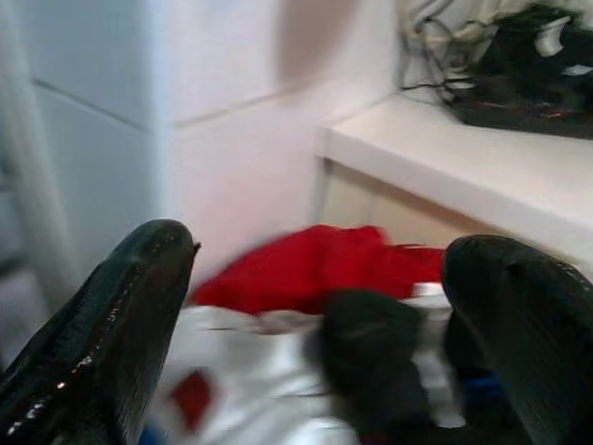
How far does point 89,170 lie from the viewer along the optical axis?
0.291 metres

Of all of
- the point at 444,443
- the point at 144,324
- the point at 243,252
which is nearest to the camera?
the point at 144,324

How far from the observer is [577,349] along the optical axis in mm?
62

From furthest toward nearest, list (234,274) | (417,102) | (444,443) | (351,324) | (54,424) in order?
(417,102), (234,274), (351,324), (444,443), (54,424)

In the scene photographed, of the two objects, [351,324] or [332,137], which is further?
[332,137]

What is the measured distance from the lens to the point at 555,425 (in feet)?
0.224

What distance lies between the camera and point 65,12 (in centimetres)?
23.0

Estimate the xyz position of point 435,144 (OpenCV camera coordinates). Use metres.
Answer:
(0.151, -0.085, 0.438)

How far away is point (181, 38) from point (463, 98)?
416 millimetres

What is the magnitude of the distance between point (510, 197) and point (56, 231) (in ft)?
1.346

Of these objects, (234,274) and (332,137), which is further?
(332,137)

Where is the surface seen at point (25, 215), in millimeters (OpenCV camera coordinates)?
(-245, -6, 360)

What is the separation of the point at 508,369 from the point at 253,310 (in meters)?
0.207

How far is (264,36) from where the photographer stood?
0.909ft

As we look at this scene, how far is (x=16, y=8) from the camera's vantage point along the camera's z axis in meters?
0.251

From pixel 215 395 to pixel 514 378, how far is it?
154mm

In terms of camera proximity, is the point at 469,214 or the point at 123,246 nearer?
the point at 123,246

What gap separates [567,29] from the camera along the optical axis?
61.1 cm

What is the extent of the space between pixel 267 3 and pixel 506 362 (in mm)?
261

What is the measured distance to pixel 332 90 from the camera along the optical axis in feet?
1.320

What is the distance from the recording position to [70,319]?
6.1 cm

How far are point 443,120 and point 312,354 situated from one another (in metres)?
0.391

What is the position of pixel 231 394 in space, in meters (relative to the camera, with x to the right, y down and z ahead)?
(-0.032, 0.083, 0.197)
